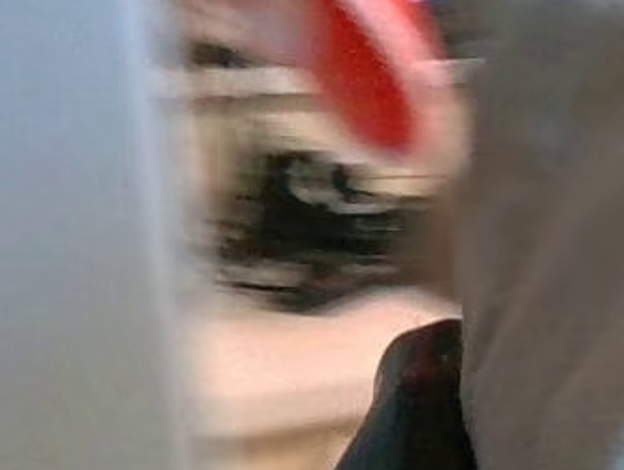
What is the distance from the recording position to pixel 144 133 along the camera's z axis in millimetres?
299

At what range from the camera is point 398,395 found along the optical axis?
0.229 feet

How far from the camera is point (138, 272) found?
1.015 feet

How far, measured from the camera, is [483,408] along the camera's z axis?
6.5cm

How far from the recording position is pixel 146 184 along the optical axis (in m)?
0.303

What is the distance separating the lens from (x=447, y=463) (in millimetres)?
62

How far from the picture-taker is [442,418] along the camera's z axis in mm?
66
